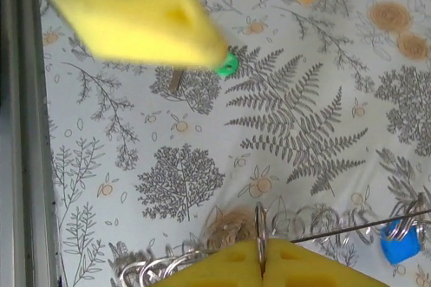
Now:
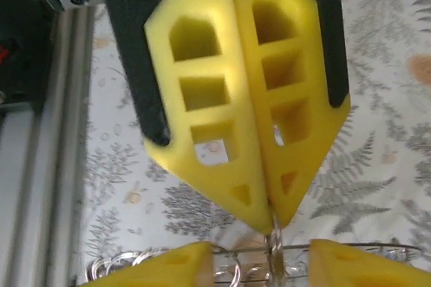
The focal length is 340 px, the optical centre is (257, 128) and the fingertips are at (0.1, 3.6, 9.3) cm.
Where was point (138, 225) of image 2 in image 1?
[114, 216]
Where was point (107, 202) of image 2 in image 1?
[79, 198]
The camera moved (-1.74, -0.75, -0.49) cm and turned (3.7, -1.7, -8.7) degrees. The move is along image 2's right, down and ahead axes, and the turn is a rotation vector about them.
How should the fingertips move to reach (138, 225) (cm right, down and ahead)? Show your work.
Same point in image 1: (114, 216)
Lens distortion: small
With the camera's turn undone = (114, 216) rotated by (-3.7, 1.7, 8.7) degrees = (110, 216)
Shift in x = 110 - 138 = -28 px
Pixels from centre = 110 - 257 = -147 px
Depth = (focal length * move right - pixels from centre * move ahead) / shift = (340 * (-1.74) - (-147) * (-0.49)) / (-28) = (-591.6 - 72.03) / (-28) = -663.63 / (-28) = 23.7 cm
Right of the camera: about -8.4 cm
Down from the camera: about 6.9 cm
Offset = (right, down, depth) - fingertips = (-8.4, 6.9, 23.7) - (0.1, 3.6, 9.3) = (-8.5, 3.3, 14.4) cm
Would closing now pinch that exact spot? no
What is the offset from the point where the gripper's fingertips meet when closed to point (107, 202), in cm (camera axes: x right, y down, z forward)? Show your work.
Same point in image 1: (79, 198)
Lens distortion: small
With the camera's turn undone = (79, 198) rotated by (-3.7, 1.7, 8.7) degrees = (79, 193)
Shift in x = 79 - 107 = -28 px
Pixels from centre = 79 - 257 = -178 px
Depth = (focal length * move right - pixels from centre * move ahead) / shift = (340 * (-1.74) - (-178) * (-0.49)) / (-28) = (-591.6 - 87.22) / (-28) = -678.82 / (-28) = 24.2 cm
Right of the camera = (x - centre x) * depth / focal length = (107 - 257) * 24.2 / 340 = -10.7 cm
Down from the camera = (y - centre y) * depth / focal length = (202 - 128) * 24.2 / 340 = 5.3 cm
Offset = (right, down, depth) - fingertips = (-10.7, 5.3, 24.2) - (0.1, 3.6, 9.3) = (-10.8, 1.7, 14.9) cm
Would closing now pinch that exact spot? no
